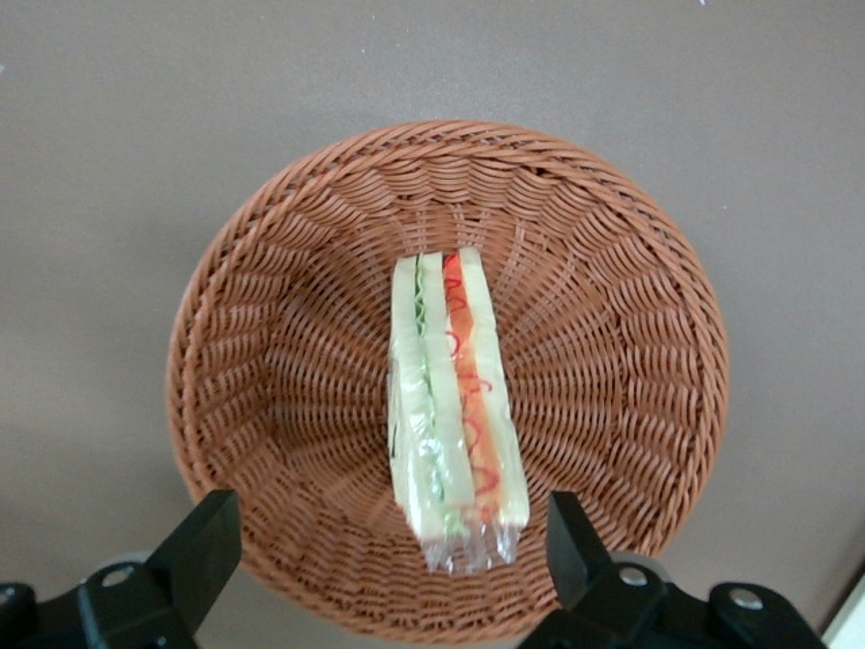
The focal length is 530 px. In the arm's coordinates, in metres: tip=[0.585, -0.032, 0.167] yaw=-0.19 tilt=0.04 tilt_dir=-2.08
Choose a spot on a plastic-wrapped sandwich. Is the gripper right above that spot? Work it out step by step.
Plastic-wrapped sandwich: at (453, 407)
Spot straight below the gripper: (408, 428)
Error right in the picture ≈ 0.020 m
Error up in the picture ≈ 0.007 m
Picture right, in the arm's axes = (cos(yaw), sin(yaw)) = (cos(-0.19), sin(-0.19)) = (0.982, -0.189)
Picture up, in the arm's axes = (-sin(yaw), cos(yaw)) = (0.189, 0.982)
Move = error right × picture right + error up × picture up = 0.020 × (0.982, -0.189) + 0.007 × (0.189, 0.982) = (0.021, 0.003) m
Target = tip + move = (0.585, -0.032) + (0.021, 0.003) = (0.606, -0.029) m
Distance to move = √(0.021² + 0.003²) = 0.021 m
Lined up (within 0.02 m)? 0.021 ≥ 0.02, so no
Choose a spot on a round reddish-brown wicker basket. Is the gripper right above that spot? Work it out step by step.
Round reddish-brown wicker basket: at (272, 353)
Spot straight below the gripper: (408, 428)
Error right in the picture ≈ -0.087 m
Error up in the picture ≈ 0.008 m
Picture right, in the arm's axes = (cos(yaw), sin(yaw)) = (cos(-0.19), sin(-0.19)) = (0.982, -0.189)
Picture up, in the arm's axes = (-sin(yaw), cos(yaw)) = (0.189, 0.982)
Move = error right × picture right + error up × picture up = -0.087 × (0.982, -0.189) + 0.008 × (0.189, 0.982) = (-0.084, 0.024) m
Target = tip + move = (0.585, -0.032) + (-0.084, 0.024) = (0.501, -0.008) m
Distance to move = √((-0.084)² + 0.024²) = 0.087 m
Lined up (within 0.02 m)? 0.087 ≥ 0.02, so no
